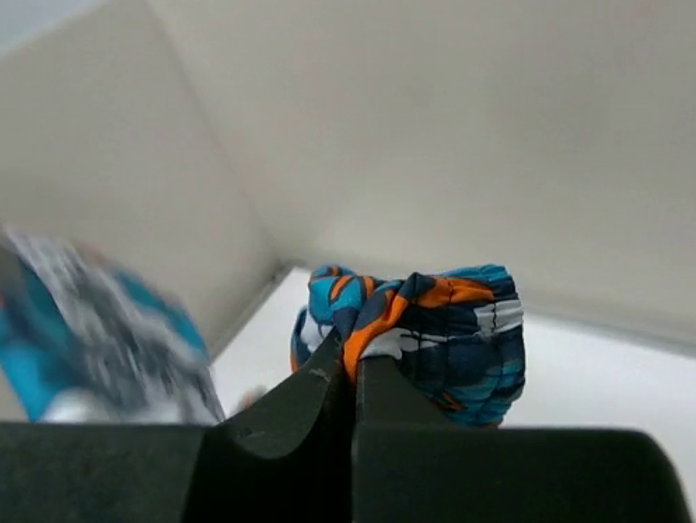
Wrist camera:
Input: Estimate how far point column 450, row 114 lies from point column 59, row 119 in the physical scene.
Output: 50.5 cm
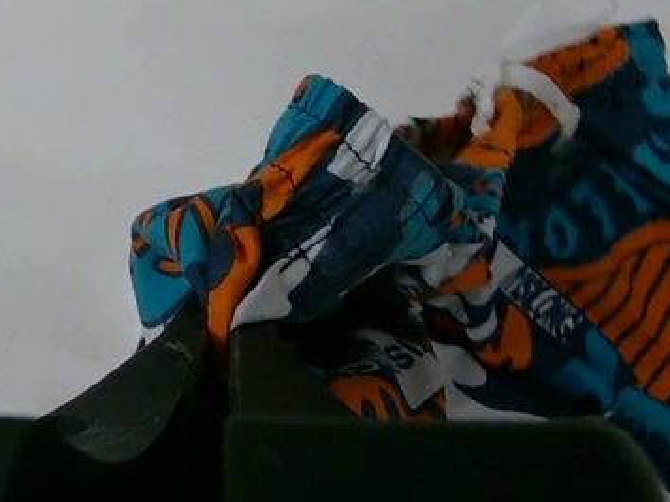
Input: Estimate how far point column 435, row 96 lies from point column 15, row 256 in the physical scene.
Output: 32.6 cm
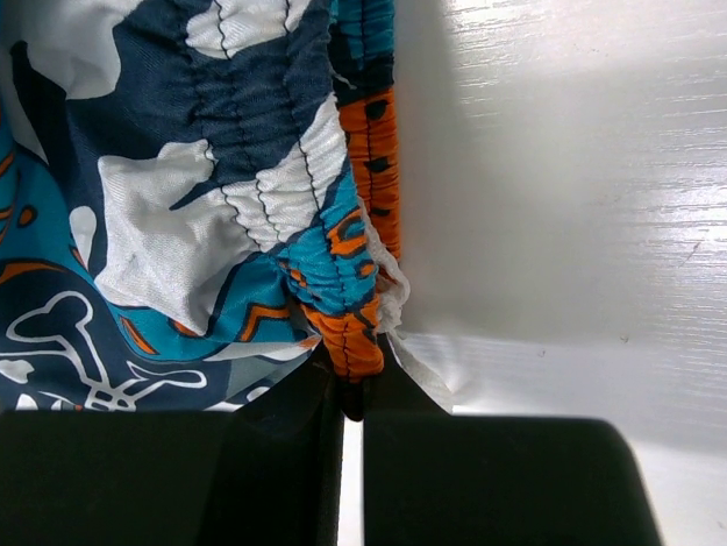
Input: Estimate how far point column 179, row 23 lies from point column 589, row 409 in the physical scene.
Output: 14.8 cm
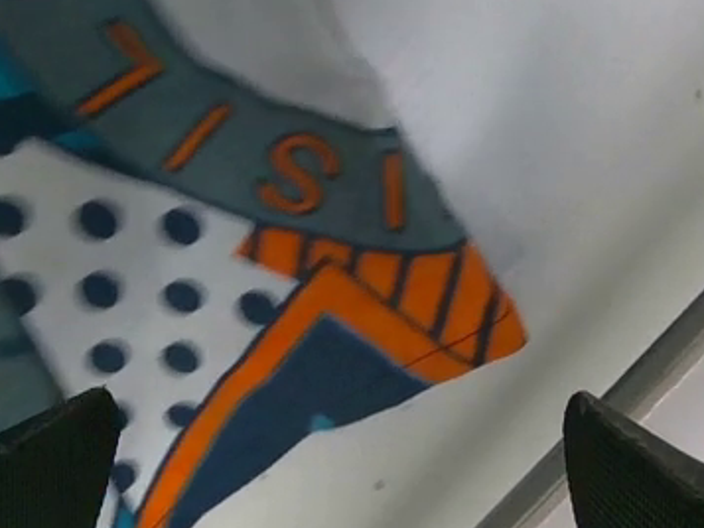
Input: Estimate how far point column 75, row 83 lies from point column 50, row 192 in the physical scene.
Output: 2.5 cm
